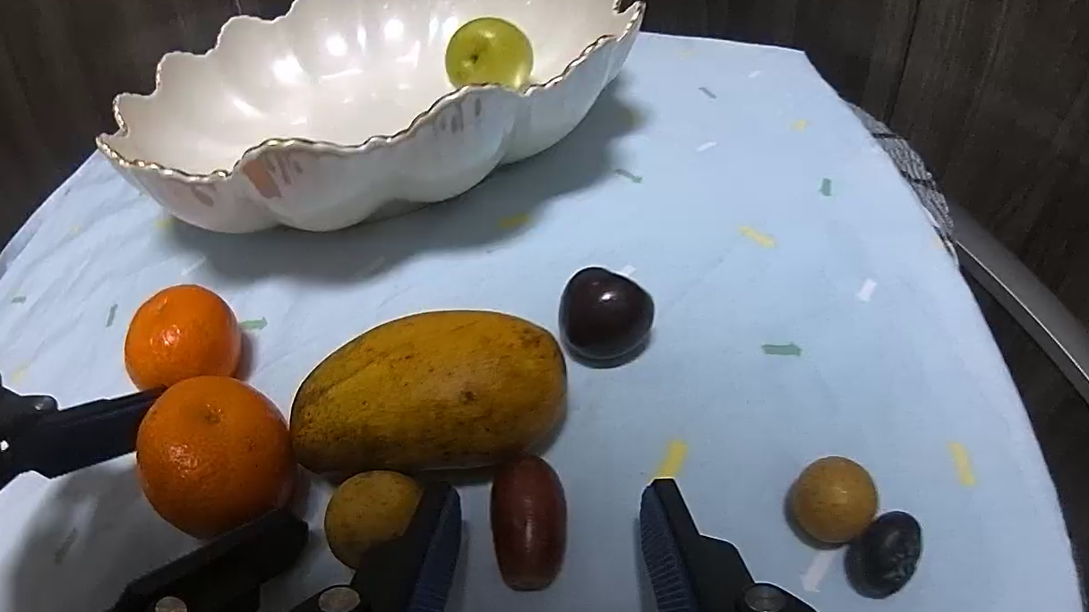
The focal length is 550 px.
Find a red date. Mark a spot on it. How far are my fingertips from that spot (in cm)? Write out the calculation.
Where the fingertips would meet: at (552, 502), depth ≈ 12.9 cm
Red date: at (530, 522), depth ≈ 12.3 cm
Forward = object depth − fingertip depth = 12.3 − 12.9 = -0.6 cm
Right of the fingertips ≈ -0.5 cm
Down from the fingertips ≈ 0.3 cm
Total distance = √(forward² + right² + down²) = √((-0.6)² + (-0.5)² + 0.3²) = 0.8 cm
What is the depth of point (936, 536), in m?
0.120
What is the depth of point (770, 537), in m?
0.129
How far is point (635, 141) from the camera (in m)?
0.262
